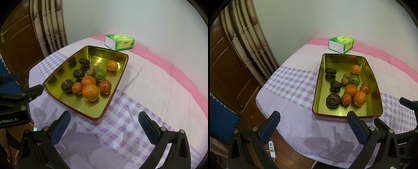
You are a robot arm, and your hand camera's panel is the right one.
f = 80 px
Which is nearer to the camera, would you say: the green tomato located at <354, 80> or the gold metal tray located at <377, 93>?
gold metal tray
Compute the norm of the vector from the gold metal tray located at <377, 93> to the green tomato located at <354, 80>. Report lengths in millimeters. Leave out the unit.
84
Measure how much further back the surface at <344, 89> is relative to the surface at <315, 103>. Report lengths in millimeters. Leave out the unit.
61
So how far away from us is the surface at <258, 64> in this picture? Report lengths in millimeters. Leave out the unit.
798
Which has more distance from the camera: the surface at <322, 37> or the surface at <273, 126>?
surface at <322, 37>
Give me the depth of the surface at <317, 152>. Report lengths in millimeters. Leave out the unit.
147
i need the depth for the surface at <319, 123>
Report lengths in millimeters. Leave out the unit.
191
